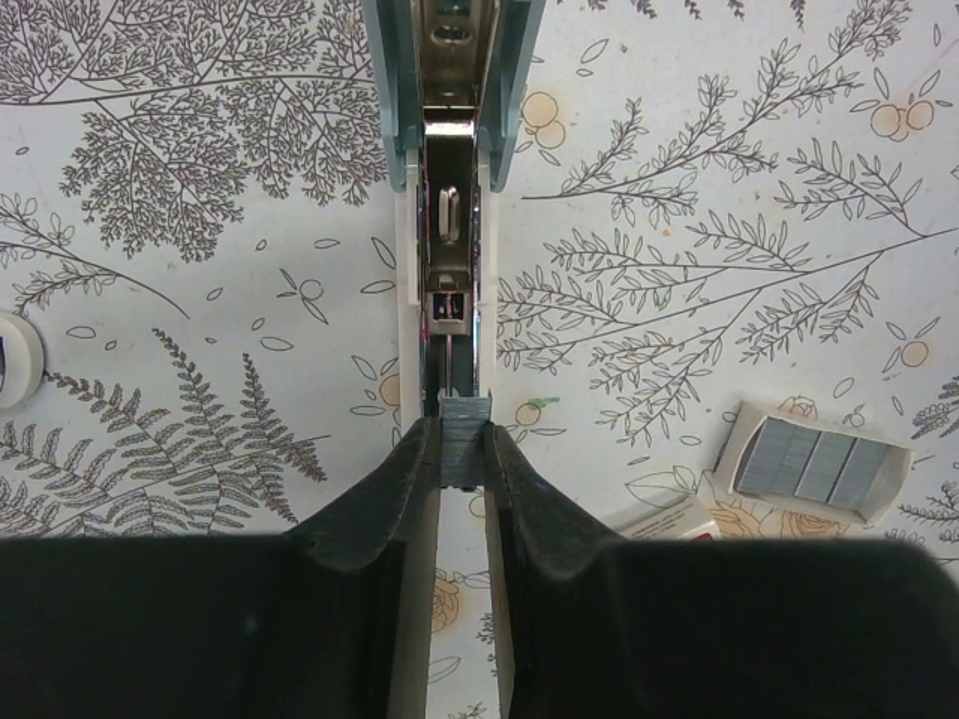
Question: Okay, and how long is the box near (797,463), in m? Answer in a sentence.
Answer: The physical length of the box near (797,463) comes to roughly 0.062 meters.

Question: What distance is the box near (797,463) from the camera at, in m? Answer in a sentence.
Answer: The depth at the box near (797,463) is 0.194 meters.

